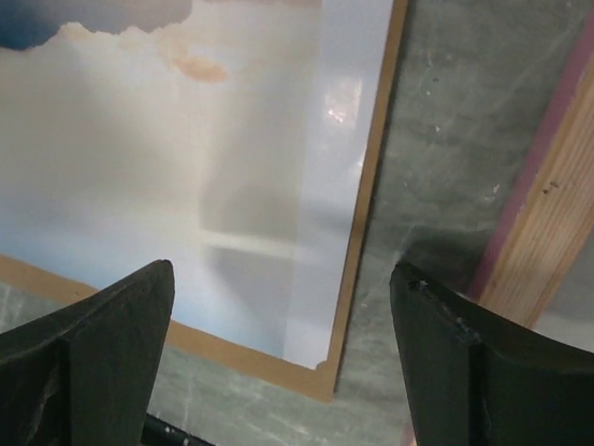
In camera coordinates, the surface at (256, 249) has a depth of 16.7 centimeters.
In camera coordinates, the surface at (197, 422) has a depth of 25.9 centimeters.
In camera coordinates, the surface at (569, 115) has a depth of 10.6 centimeters.
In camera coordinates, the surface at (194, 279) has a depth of 18.8 centimeters.
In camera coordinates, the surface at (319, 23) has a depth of 11.6 centimeters.
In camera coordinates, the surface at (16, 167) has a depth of 18.9 centimeters.
